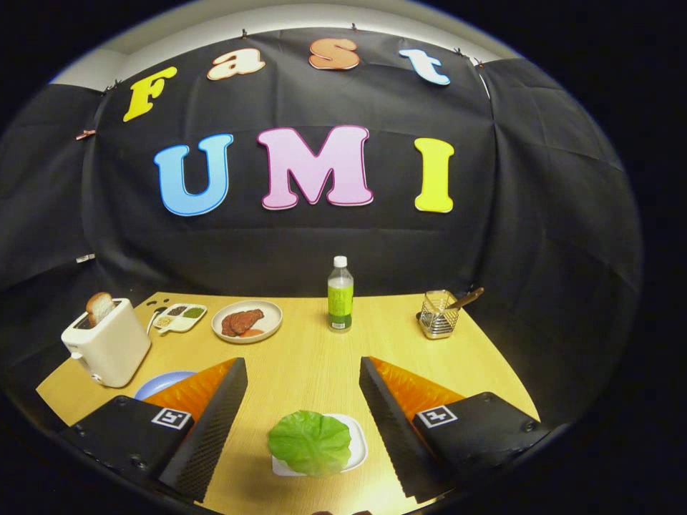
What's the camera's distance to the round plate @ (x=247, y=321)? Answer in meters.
0.561
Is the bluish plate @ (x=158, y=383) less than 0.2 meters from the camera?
no
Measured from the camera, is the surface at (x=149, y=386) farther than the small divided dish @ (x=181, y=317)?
no
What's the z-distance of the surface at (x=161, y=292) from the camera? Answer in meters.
0.740
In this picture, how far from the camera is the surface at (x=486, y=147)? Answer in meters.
0.699
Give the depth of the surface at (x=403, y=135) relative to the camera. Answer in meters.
0.671
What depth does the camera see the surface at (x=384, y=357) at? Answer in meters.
0.455
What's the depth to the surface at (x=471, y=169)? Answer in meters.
0.727
